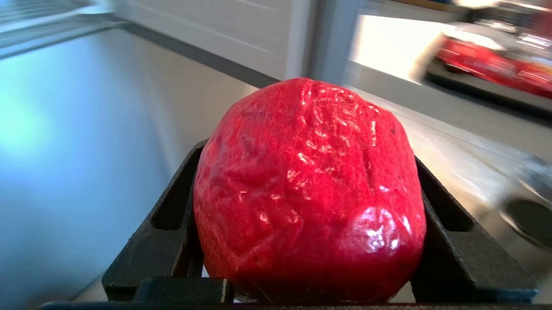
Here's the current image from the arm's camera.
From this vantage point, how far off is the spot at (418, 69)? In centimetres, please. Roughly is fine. ~43 cm.
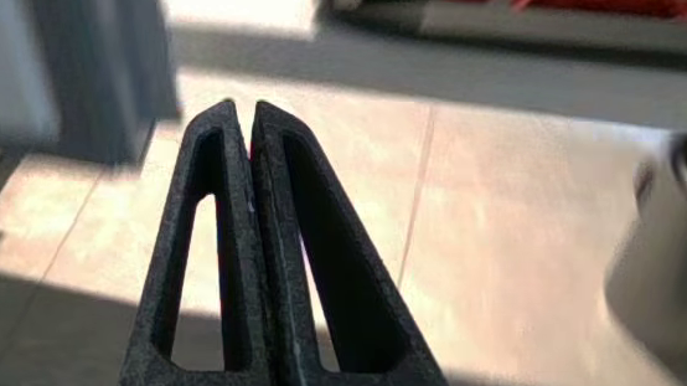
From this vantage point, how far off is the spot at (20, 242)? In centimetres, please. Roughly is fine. ~140 cm.
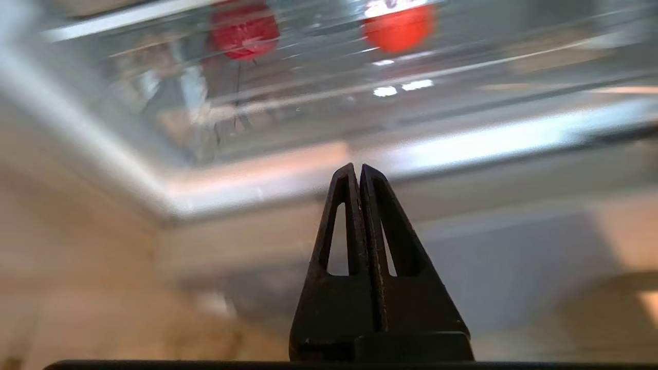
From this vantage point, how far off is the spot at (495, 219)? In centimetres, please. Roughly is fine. ~31 cm.
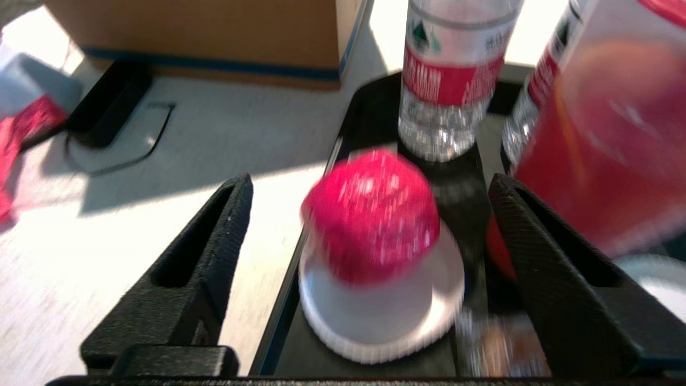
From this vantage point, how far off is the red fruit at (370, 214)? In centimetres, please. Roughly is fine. ~18 cm.
